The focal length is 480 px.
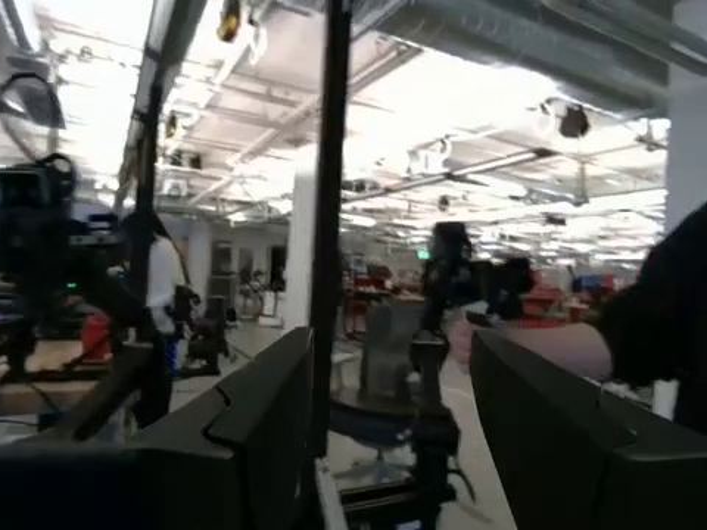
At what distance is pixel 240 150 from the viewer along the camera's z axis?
5499 millimetres

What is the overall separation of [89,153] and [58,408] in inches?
169.47

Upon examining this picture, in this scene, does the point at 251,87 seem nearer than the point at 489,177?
Yes

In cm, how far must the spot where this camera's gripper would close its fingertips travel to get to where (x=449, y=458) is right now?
87.7

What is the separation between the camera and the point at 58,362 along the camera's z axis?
1.626 metres

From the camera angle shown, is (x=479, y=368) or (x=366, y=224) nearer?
(x=479, y=368)

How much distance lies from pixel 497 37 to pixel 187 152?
3.811 m

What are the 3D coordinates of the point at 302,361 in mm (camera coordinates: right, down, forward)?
(-9, 18, 88)

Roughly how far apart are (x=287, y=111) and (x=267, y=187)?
3.287 feet

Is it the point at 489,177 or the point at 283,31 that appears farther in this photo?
the point at 489,177

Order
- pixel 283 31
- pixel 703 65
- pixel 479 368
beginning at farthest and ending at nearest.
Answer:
pixel 283 31, pixel 703 65, pixel 479 368

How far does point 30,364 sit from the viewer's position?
1.582m

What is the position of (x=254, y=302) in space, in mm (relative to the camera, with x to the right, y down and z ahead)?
(-1119, 424, 5389)

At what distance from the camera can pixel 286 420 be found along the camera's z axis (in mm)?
77

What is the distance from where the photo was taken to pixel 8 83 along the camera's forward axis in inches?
173.18

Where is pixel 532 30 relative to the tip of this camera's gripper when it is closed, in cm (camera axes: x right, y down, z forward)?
(103.7, -139.4, 266.0)

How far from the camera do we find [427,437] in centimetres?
87.2

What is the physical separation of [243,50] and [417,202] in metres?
2.541

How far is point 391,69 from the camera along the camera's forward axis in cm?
391.8

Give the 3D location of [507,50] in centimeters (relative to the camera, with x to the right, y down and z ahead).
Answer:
(96.6, -134.3, 297.2)

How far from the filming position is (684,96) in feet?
8.970

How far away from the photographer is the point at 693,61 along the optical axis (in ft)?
8.387

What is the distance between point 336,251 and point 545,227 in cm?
511.3

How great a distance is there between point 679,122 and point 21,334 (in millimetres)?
3368

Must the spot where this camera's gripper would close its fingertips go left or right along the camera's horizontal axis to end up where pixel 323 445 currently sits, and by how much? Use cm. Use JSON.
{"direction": "left", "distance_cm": 5.7}

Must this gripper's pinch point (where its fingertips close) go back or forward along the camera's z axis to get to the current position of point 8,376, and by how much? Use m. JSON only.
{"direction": "forward", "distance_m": 1.359}

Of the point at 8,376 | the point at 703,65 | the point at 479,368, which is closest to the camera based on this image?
the point at 479,368
